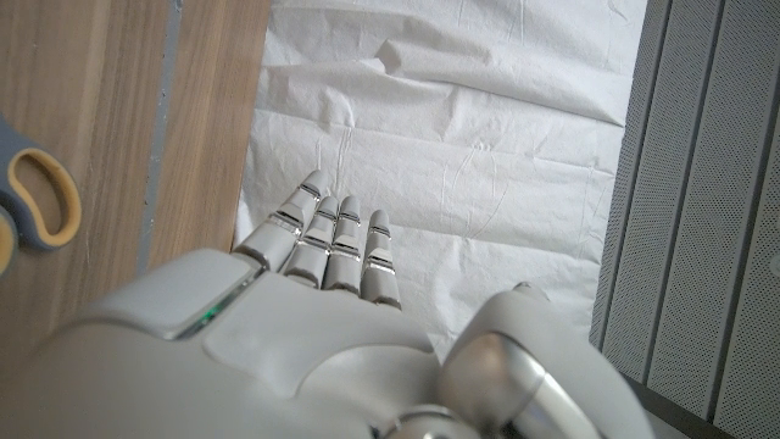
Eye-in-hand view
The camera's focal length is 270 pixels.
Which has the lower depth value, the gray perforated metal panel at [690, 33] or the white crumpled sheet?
the white crumpled sheet
